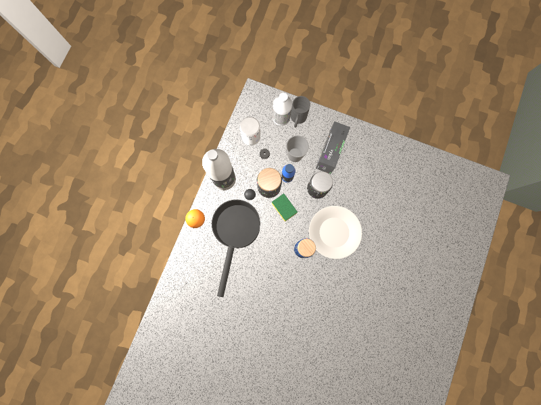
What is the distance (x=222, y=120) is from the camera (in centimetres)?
219.9

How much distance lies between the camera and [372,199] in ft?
4.423

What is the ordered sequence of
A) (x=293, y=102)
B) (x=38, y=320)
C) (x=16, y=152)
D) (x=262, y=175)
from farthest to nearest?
1. (x=16, y=152)
2. (x=38, y=320)
3. (x=293, y=102)
4. (x=262, y=175)

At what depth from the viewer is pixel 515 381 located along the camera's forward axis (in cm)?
196.3

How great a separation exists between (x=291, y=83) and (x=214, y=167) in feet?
4.472

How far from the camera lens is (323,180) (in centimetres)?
123.3

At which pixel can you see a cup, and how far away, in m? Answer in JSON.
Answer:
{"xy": [297, 148], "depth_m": 1.370}

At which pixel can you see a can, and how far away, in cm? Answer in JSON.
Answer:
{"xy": [250, 131], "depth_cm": 127.3}

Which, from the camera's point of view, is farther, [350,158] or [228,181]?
[350,158]

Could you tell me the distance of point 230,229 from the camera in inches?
51.90

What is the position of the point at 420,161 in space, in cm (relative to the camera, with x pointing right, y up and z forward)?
(58.5, 15.9, 137.6)

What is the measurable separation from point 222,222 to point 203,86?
1246 mm

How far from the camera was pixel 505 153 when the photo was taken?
7.121 feet

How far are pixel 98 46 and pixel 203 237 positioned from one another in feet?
5.626

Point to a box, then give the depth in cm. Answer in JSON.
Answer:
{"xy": [333, 148], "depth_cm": 128.0}

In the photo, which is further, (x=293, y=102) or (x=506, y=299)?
(x=506, y=299)

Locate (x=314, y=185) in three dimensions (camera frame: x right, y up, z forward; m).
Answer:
(0.152, 0.058, 1.230)

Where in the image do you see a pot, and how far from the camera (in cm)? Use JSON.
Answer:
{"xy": [234, 231], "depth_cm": 131.7}

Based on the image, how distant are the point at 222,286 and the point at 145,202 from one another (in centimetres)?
114.1

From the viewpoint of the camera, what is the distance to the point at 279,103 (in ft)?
4.095

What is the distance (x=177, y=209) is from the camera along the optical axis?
210.1cm
